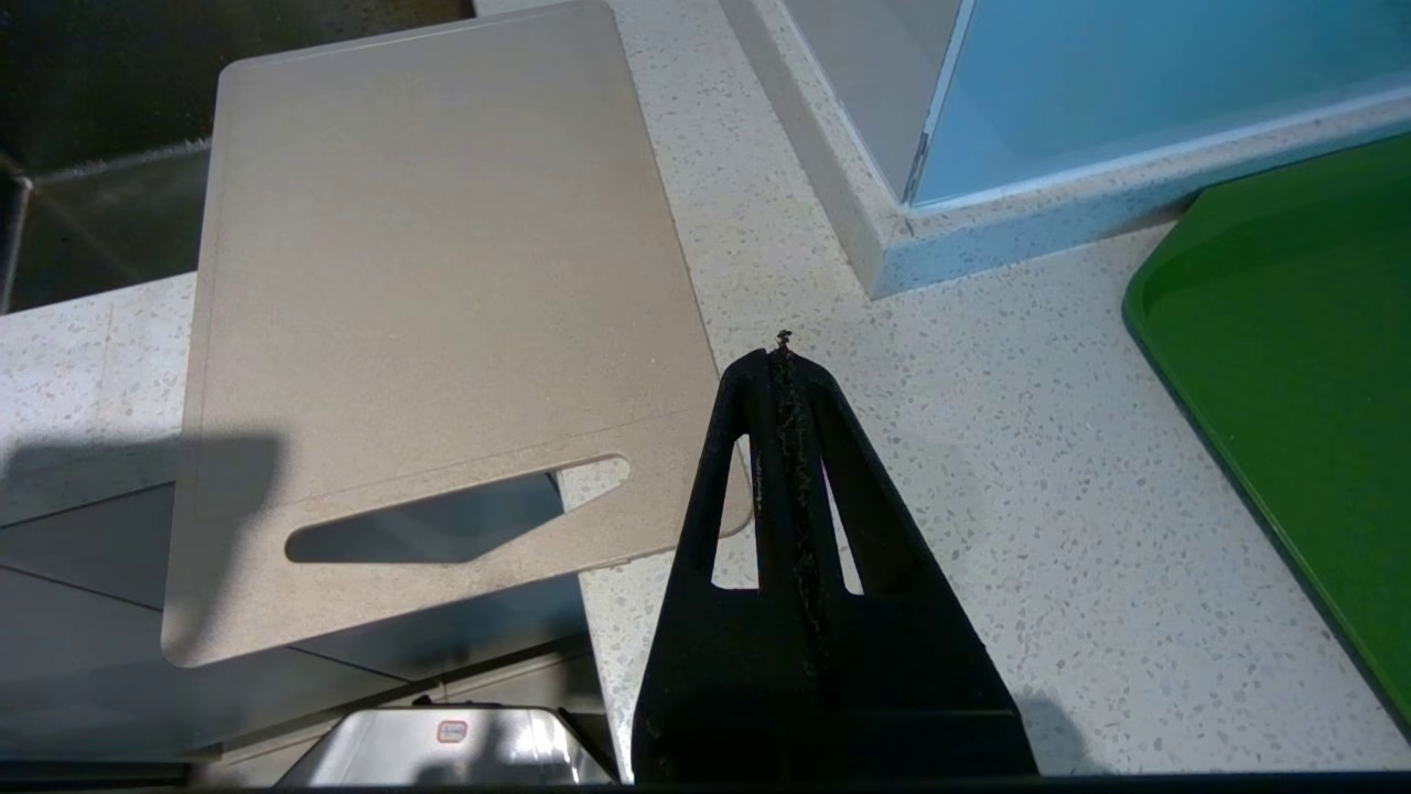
**Question:** Say the depth of the green tray.
**Answer:** About 367 millimetres.

**Question:** Could a parallel gripper set to 400 millimetres close around the cutting board at column 448, row 332?
**Answer:** Yes.

**Question:** Could you estimate how far the cutting board at column 448, row 332 is from the camera?
**Answer:** About 366 millimetres.

